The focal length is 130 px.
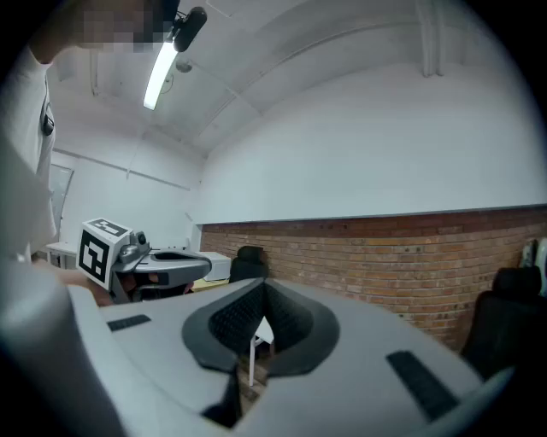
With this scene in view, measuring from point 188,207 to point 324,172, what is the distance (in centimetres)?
238.1

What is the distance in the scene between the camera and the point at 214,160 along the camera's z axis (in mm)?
2221

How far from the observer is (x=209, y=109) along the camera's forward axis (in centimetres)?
152.4

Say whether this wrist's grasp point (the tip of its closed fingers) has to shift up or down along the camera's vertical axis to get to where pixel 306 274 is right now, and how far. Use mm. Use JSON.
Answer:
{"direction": "down", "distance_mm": 427}

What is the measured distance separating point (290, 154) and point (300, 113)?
0.537 metres

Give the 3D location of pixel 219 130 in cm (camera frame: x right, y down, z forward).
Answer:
(-94.9, -152.6, 191.9)

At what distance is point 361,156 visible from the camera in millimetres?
775

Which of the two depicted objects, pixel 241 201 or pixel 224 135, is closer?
pixel 241 201

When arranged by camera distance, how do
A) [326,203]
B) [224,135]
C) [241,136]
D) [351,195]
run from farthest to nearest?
[224,135] > [241,136] > [326,203] > [351,195]

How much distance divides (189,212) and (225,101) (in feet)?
6.456

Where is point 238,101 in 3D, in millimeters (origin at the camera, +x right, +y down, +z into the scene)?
(-491, -1614, 1405)

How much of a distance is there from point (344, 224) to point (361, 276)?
16.07 inches

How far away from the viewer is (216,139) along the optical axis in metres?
2.145

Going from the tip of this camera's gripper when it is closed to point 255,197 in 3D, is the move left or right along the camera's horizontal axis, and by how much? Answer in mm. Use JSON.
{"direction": "left", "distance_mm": 175}

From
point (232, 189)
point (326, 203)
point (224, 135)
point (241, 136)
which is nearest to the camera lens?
point (326, 203)

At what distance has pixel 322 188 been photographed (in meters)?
0.922

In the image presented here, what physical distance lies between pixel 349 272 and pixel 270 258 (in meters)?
0.728

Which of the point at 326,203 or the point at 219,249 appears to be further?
the point at 219,249

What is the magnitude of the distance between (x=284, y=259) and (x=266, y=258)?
21.2 centimetres

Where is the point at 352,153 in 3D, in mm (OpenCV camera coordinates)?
(590, -476, 818)

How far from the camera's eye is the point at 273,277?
3.870 feet

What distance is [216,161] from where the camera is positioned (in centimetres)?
212.5

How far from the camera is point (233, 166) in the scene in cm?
172.1

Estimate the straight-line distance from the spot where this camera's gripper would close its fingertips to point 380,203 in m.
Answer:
0.894

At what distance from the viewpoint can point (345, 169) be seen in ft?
2.745

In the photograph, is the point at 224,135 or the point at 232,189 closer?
the point at 232,189

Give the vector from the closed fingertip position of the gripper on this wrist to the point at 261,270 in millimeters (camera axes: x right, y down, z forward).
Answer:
(-97, 435, 1021)
